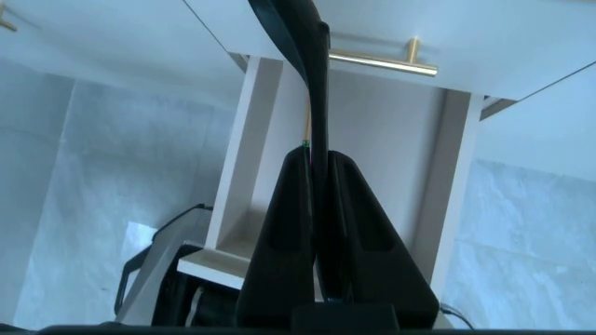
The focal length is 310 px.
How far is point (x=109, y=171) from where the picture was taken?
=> 1.082 m or so.
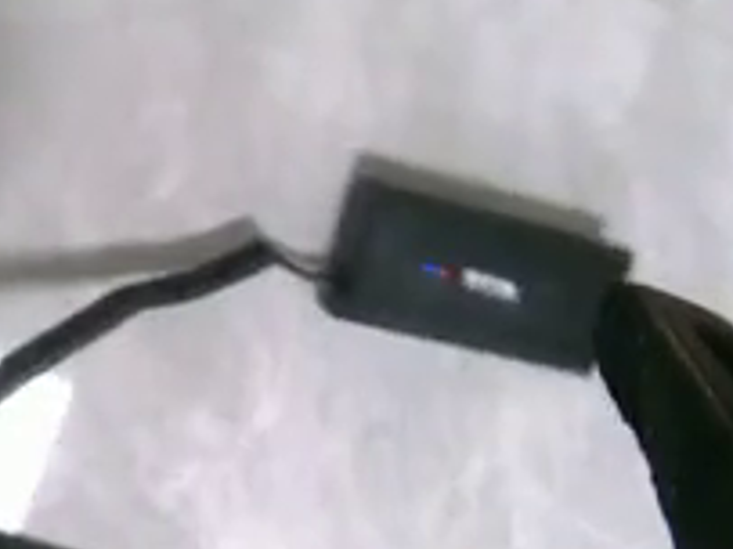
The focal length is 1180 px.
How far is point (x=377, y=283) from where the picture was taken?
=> 0.846 m or so.
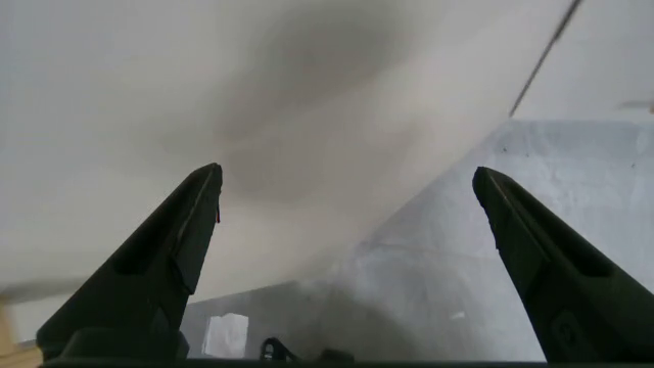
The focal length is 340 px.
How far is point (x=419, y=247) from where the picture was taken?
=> 0.647 m or so.
